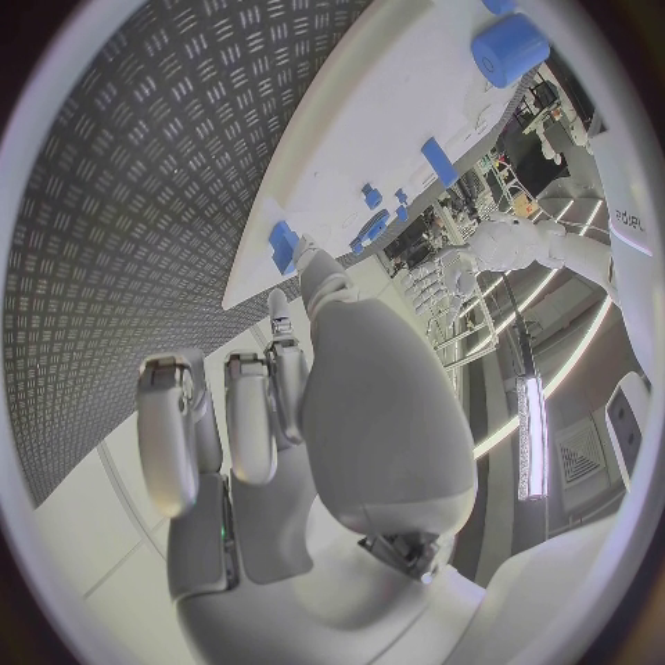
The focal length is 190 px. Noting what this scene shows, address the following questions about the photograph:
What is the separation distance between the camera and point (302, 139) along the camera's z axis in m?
0.07

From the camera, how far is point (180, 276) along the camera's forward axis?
0.319ft

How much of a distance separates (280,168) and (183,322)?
132 mm

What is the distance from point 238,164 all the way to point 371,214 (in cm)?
22.3

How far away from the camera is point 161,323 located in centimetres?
11.2

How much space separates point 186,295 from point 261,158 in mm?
95

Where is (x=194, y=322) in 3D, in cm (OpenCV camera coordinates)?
(-12.6, -0.8, 15.5)

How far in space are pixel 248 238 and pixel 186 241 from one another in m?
0.04

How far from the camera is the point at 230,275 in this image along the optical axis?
0.14 metres

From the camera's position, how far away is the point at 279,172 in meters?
0.08

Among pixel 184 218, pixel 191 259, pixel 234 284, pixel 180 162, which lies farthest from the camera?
pixel 234 284

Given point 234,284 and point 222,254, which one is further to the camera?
point 234,284

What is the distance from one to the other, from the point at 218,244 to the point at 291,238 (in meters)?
0.05

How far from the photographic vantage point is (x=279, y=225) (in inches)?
4.82

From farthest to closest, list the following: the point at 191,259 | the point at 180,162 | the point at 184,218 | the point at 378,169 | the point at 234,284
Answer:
the point at 234,284
the point at 378,169
the point at 191,259
the point at 184,218
the point at 180,162

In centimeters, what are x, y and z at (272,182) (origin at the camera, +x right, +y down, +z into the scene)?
(-2.9, -6.5, 8.6)

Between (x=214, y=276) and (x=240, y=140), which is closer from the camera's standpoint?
(x=240, y=140)

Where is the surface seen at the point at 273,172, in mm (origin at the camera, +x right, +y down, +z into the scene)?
(-28, -68, 83)

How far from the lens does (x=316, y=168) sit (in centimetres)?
8.3

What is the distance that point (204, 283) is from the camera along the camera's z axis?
0.406 ft

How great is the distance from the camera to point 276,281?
22.5 centimetres

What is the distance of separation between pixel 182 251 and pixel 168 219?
24 millimetres

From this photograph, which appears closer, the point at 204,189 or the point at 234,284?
the point at 204,189
